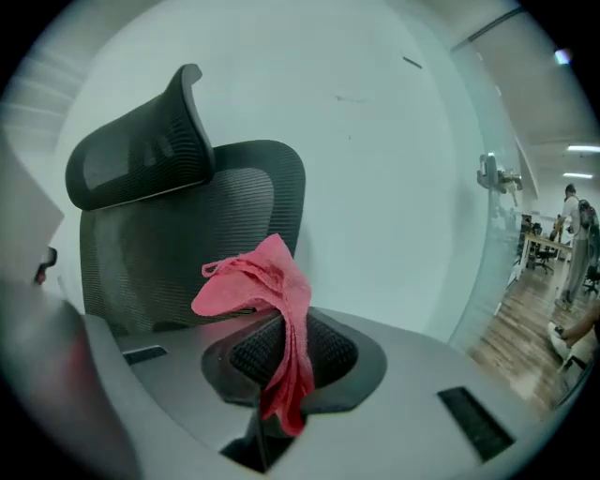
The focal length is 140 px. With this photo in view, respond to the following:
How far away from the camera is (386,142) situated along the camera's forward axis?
0.243 meters

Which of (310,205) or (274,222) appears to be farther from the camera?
(310,205)

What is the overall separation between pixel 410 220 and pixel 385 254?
0.099 meters

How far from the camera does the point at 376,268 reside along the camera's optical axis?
279 millimetres

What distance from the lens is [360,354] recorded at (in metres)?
0.049

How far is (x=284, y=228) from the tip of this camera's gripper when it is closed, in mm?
81

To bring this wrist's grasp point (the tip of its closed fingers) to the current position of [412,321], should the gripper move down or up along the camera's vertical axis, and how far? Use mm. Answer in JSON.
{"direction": "down", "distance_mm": 176}

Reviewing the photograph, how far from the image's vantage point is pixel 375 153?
0.810 feet

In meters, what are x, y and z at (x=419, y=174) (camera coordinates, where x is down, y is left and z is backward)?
(-0.148, -0.281, -0.258)

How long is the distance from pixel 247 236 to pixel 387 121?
37.4 cm

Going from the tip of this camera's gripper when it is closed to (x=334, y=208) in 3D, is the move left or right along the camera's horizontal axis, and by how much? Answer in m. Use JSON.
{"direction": "right", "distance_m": 0.071}

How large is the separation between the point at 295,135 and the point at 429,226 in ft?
1.223

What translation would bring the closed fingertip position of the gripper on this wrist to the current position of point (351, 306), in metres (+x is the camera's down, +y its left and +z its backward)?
(0.096, -0.119, -0.176)

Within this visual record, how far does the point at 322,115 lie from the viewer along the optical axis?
0.749 feet

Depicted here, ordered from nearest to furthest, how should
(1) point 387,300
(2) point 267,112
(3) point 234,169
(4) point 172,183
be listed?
(4) point 172,183, (3) point 234,169, (2) point 267,112, (1) point 387,300

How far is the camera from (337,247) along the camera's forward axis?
10.58 inches

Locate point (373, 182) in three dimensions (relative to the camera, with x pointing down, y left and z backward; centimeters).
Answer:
(-11.2, -14.8, -25.7)

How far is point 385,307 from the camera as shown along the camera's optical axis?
29.0cm

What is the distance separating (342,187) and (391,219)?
0.422ft

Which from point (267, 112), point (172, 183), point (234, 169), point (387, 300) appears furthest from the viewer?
point (387, 300)

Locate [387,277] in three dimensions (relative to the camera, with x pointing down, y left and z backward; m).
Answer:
(0.088, -0.198, -0.284)

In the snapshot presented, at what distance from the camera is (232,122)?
218 mm

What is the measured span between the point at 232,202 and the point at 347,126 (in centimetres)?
26.4

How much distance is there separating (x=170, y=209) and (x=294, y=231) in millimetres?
178

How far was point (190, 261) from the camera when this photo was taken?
0.519ft

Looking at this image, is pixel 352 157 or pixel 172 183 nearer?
pixel 172 183
